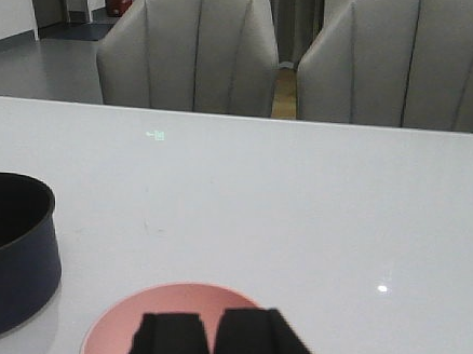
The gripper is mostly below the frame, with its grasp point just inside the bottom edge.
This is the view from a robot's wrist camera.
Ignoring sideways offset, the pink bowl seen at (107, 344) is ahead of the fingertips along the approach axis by 22cm.
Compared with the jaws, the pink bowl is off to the left.
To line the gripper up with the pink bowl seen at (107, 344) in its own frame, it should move 7cm to the left and 15cm down.
